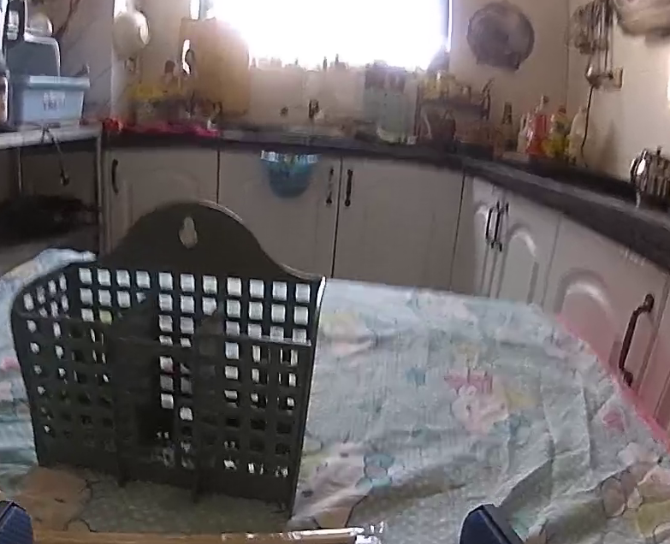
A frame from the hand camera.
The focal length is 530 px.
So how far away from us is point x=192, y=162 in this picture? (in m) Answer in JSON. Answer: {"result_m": 1.72}
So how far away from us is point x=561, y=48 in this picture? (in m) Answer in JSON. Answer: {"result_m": 2.03}
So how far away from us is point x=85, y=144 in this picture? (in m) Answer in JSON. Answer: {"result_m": 1.67}
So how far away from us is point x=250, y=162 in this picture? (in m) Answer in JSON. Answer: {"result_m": 1.71}
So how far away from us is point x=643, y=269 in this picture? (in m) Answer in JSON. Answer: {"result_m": 0.61}
